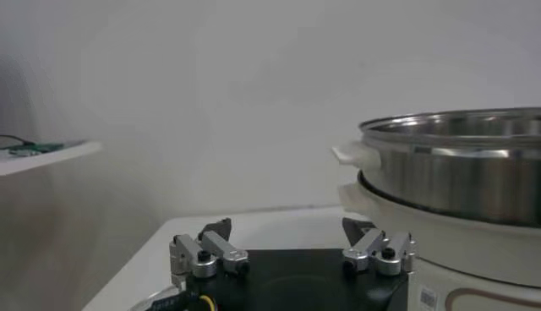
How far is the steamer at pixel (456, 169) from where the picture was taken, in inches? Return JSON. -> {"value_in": 9.3}
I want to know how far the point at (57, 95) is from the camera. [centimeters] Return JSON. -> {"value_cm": 65.6}
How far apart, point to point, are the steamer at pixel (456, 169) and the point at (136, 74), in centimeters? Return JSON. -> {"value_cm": 65.3}
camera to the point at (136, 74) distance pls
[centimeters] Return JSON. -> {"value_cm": 63.8}
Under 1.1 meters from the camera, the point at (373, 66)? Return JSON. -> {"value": true}
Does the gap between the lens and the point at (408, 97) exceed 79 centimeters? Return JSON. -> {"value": false}
